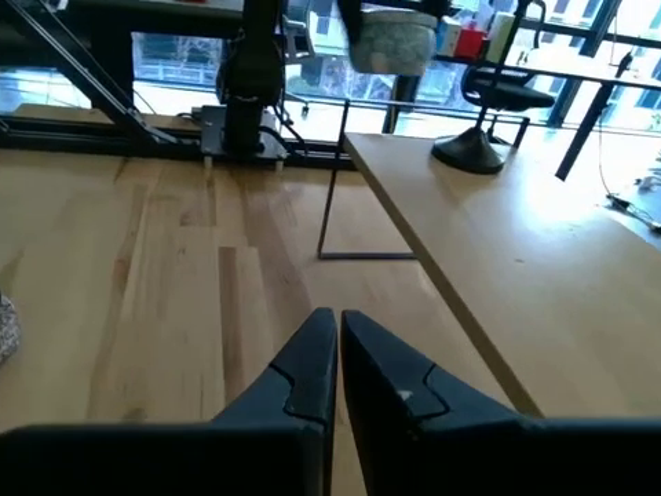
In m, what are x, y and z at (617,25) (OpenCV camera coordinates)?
(2.337, -1.818, 3.780)

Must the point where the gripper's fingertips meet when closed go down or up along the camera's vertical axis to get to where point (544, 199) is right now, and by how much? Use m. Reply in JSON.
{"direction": "up", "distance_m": 0.061}

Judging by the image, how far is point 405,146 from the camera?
0.446 m

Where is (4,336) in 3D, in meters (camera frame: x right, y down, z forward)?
(-0.239, 0.065, 0.311)

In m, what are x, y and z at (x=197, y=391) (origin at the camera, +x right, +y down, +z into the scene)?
(-0.105, 0.113, 0.345)

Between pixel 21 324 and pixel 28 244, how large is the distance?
0.391 ft

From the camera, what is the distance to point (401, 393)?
0.066 metres

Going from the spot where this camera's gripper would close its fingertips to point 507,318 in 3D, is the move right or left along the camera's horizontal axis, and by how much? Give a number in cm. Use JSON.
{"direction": "right", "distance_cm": 9.2}

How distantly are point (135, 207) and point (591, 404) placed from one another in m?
0.503

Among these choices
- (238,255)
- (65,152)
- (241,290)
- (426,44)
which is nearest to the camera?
(426,44)

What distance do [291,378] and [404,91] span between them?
303.1 cm

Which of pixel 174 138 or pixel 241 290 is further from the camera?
pixel 174 138

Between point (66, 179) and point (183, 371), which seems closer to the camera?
point (183, 371)

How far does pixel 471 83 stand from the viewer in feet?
9.690

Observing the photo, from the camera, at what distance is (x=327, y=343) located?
84 mm

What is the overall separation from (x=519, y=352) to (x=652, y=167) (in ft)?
15.273

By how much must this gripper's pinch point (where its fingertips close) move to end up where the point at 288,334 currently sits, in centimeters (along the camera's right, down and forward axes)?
(-4.3, 6.1, 30.5)

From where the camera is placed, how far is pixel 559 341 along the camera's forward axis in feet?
0.789

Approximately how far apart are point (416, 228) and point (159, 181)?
41.6 centimetres

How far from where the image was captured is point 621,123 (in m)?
4.480

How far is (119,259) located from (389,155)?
29.4 cm

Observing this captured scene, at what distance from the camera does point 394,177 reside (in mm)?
381

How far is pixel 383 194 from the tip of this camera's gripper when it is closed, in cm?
25.8

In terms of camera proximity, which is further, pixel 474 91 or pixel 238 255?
pixel 474 91

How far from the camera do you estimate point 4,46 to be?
833 mm

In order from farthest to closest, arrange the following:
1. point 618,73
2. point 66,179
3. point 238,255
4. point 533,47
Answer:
point 533,47 → point 618,73 → point 66,179 → point 238,255

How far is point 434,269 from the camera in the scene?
28.4 centimetres
